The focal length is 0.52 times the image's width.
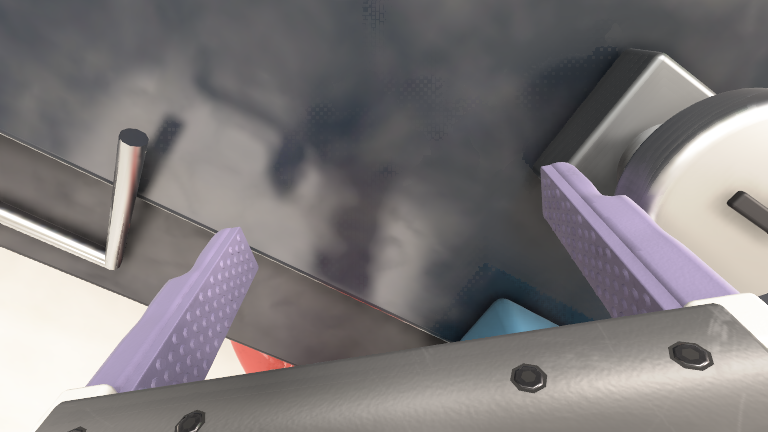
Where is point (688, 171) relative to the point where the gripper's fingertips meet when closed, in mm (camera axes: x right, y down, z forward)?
(80, -14, -42)

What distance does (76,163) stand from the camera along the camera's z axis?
180 mm

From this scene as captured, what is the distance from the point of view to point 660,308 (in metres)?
0.078

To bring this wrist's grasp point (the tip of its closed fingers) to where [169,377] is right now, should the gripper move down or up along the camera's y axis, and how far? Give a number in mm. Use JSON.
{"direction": "down", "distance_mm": 38}

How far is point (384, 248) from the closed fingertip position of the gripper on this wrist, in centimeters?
5.1

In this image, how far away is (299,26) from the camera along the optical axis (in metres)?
0.158

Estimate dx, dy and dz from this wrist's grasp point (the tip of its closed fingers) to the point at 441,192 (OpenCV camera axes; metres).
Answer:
(0.025, -0.012, 0.036)

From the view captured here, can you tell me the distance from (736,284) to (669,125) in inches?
2.17

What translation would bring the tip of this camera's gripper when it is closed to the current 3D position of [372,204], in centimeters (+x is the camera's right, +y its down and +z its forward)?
(-0.7, -0.7, 3.8)

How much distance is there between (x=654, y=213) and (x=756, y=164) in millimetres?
27

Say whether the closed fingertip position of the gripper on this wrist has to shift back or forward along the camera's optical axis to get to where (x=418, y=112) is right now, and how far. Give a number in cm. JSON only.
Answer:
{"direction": "forward", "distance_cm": 2.0}

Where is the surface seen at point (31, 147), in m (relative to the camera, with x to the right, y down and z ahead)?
(-0.153, -0.030, 0.178)

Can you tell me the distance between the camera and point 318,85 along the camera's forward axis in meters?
0.167

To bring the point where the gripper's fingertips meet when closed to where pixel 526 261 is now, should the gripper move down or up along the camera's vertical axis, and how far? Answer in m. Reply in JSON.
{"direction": "down", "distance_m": 0.021}

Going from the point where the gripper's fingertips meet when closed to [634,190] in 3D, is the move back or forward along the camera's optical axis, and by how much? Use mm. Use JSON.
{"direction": "back", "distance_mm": 31}

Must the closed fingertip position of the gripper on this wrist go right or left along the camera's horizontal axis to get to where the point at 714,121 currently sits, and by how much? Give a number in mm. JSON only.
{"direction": "right", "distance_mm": 85}

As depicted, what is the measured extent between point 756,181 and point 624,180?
3.1 centimetres

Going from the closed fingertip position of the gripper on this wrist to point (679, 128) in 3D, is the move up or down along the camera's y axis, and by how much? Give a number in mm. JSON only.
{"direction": "up", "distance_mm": 26}

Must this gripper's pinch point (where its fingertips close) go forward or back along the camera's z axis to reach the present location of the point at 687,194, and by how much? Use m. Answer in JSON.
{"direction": "back", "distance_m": 0.039}

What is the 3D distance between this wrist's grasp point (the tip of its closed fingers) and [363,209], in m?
0.041
